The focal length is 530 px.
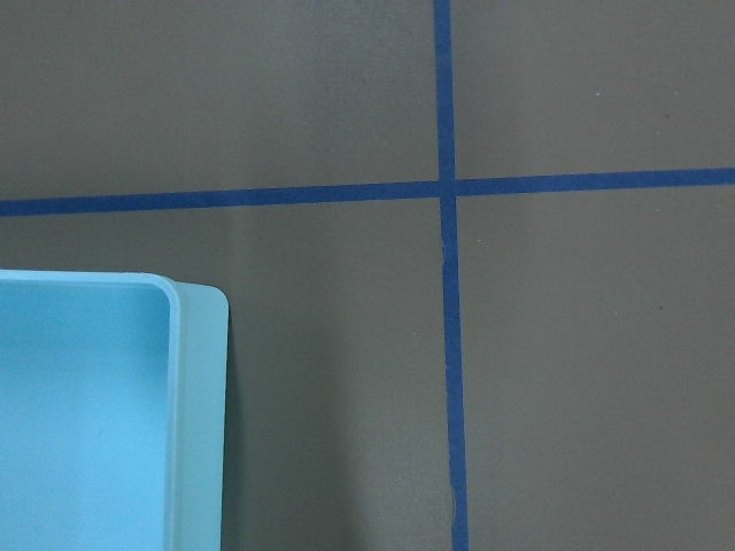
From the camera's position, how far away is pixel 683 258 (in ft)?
1.074

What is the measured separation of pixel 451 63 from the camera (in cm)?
33.3

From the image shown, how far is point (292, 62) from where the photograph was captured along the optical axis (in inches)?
13.23

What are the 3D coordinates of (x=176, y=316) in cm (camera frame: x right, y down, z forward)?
(-8.3, 1.9, 23.0)

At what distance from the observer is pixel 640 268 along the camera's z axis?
328 millimetres

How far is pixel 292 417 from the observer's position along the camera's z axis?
335 millimetres

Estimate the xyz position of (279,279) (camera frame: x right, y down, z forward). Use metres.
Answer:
(-0.056, 0.004, 0.336)

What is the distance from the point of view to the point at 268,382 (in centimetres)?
33.6

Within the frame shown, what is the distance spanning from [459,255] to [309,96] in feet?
0.453

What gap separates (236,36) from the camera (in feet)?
1.106

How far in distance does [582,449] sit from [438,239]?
15.9cm

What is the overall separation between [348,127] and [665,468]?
11.44 inches

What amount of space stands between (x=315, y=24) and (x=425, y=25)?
0.070 metres

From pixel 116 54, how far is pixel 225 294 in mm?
170

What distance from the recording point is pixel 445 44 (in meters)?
0.333

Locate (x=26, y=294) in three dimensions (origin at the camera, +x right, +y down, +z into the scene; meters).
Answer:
(-0.218, 0.013, 0.338)

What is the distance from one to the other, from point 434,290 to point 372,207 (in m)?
0.066

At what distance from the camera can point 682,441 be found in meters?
0.327
